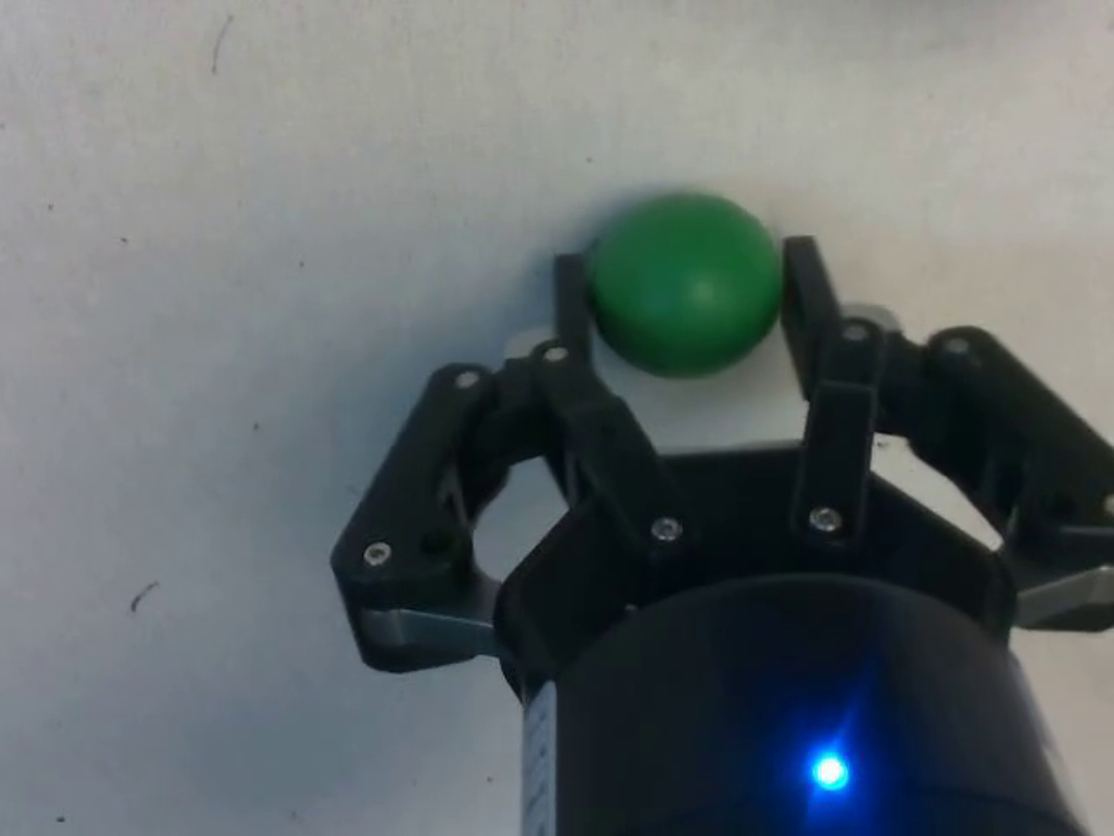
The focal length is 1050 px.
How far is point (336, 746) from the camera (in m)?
0.380
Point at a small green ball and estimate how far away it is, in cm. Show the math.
Pixel: (686, 269)
Opposite edges: (592, 284), (780, 284)
Size in the image = 780 - 592 = 188 px
Real size ≈ 4.2 cm
Distance from the camera = focal length × real size / size in the image = 1050 × 4.2 / 188 = 23.5 cm
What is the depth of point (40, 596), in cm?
32.0
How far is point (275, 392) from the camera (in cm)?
28.0
